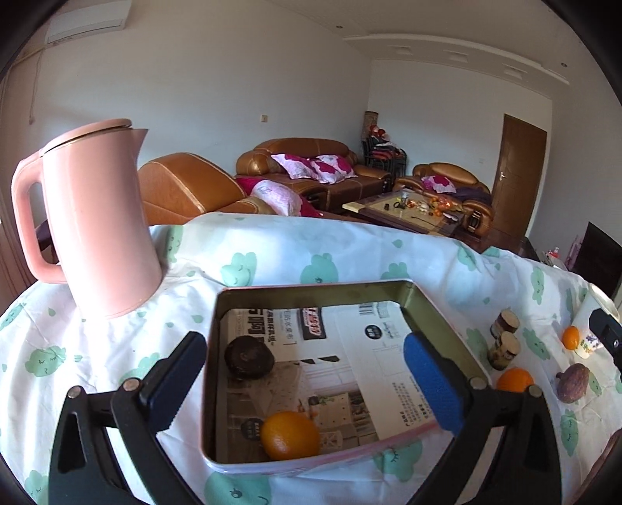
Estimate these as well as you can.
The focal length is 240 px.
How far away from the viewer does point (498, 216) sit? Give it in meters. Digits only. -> 3.08
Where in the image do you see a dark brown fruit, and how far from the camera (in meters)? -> (248, 357), 0.17 m
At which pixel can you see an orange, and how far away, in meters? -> (289, 434), 0.11 m
